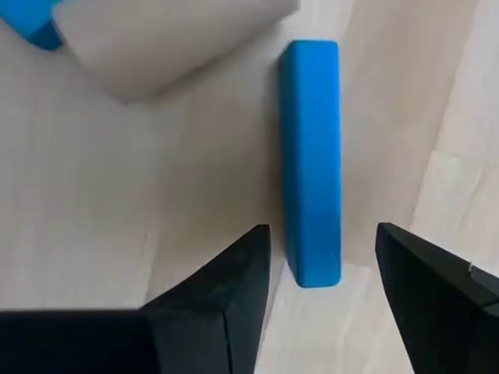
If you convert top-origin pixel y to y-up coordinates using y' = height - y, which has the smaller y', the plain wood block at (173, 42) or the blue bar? The blue bar
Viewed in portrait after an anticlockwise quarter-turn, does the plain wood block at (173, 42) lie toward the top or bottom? Bottom
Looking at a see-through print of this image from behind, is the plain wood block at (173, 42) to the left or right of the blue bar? Right
